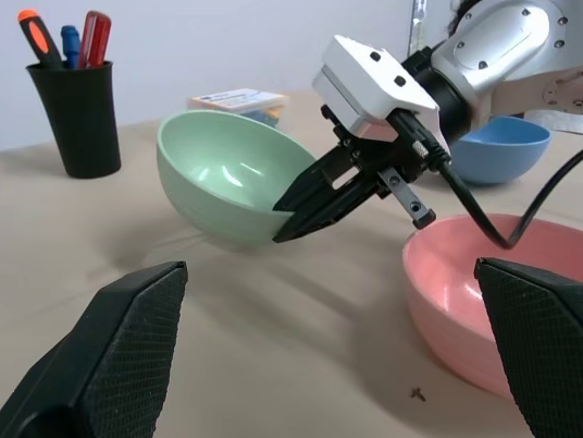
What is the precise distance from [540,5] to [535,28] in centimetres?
1.5

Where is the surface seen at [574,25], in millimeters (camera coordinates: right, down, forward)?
(155, -106, 236)

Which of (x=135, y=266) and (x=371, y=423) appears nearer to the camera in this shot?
(x=371, y=423)

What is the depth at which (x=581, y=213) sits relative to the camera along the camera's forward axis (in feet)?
1.386

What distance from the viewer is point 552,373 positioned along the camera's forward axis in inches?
2.85

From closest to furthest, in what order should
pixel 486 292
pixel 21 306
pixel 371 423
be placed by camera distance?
pixel 486 292, pixel 371 423, pixel 21 306

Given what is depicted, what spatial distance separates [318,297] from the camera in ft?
0.964

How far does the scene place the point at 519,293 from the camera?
0.084m

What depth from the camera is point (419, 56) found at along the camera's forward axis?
26.0cm

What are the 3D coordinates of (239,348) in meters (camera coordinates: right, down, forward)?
(-0.031, 0.078, 0.255)

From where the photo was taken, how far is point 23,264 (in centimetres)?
34.0

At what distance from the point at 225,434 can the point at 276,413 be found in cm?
2.7

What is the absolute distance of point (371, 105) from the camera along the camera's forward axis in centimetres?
19.9

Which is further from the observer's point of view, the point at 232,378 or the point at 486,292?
the point at 232,378

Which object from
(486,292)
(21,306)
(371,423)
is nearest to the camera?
(486,292)

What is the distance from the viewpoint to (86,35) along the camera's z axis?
436 mm

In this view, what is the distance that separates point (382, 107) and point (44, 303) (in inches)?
10.13

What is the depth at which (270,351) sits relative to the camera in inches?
9.95

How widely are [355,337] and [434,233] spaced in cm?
8.3

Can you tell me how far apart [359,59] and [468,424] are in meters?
0.185

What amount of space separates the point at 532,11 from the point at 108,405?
11.12 inches

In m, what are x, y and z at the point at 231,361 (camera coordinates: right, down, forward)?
(-0.035, 0.083, 0.246)

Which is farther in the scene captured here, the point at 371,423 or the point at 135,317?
the point at 371,423
